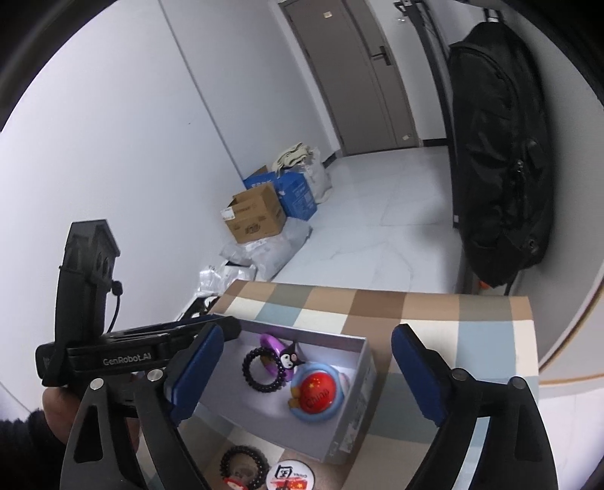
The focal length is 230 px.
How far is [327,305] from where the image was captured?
0.932ft

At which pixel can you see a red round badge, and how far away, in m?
(317, 390), 0.187 m

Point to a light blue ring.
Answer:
[317,413]

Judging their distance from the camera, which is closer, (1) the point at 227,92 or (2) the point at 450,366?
(2) the point at 450,366

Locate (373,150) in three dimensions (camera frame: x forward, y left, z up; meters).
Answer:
(2.140, -0.670, 1.155)

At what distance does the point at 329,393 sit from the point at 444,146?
2.35 metres

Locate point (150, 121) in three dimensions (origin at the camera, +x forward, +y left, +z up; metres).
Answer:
(0.747, 0.737, 0.653)

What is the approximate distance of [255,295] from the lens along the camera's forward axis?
0.35 metres

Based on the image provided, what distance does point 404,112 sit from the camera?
171.7 cm

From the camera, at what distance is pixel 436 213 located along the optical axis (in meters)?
1.02

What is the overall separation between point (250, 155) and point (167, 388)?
1490mm

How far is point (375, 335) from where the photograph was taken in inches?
8.86

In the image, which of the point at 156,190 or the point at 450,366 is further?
the point at 156,190

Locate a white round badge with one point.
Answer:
(290,477)

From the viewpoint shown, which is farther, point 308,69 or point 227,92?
point 308,69

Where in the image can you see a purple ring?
[273, 345]

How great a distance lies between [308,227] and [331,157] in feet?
4.56

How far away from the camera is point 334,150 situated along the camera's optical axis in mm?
2295

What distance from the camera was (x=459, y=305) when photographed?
205 millimetres

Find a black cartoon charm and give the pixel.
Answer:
(290, 358)

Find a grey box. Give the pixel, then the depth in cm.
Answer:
(361, 381), 14.9 cm

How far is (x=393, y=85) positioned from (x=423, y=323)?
224.0cm

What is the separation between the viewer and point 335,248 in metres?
1.10
